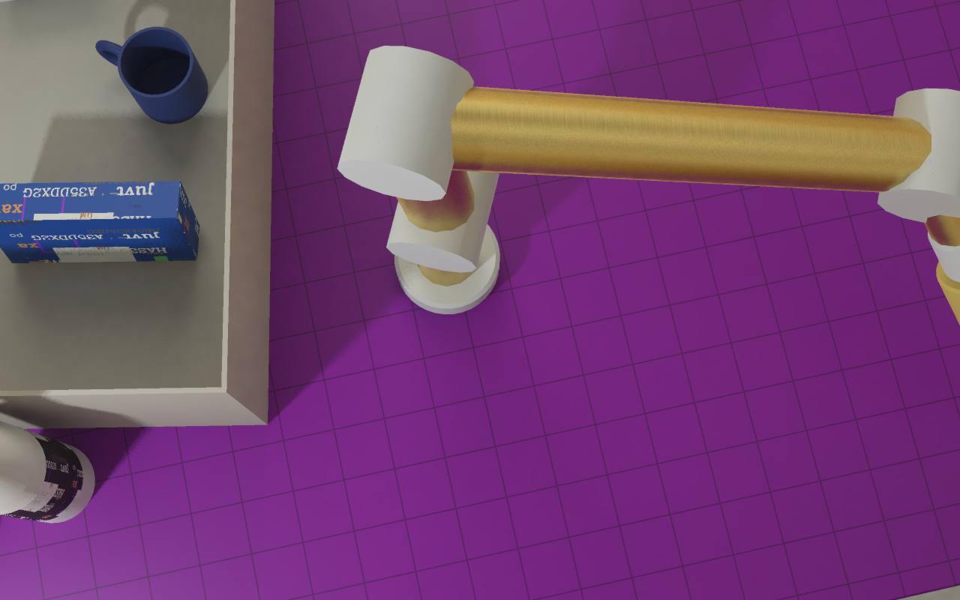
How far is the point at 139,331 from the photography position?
1.32 metres

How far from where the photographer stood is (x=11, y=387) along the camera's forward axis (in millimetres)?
1311

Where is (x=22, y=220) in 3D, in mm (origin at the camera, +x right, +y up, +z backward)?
(-421, 74, -1244)

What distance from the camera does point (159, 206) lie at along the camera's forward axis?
1.25 m

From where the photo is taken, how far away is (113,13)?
1392mm

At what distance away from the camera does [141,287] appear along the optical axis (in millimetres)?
1332

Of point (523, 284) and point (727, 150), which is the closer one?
point (727, 150)

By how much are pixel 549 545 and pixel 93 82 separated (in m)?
0.65

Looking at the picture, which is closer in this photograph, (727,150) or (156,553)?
(727,150)

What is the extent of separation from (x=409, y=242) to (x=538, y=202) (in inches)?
10.88

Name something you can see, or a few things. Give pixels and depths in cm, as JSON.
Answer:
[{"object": "mug", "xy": [160, 73], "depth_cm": 137.5}]

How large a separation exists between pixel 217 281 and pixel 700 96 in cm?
52.2

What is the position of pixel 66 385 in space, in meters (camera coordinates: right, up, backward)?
(-0.402, -0.083, -1.311)

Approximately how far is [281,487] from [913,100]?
670 mm

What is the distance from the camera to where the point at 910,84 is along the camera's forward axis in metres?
1.38

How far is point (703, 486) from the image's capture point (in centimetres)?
129.6

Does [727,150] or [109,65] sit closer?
[727,150]

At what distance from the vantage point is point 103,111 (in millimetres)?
1370
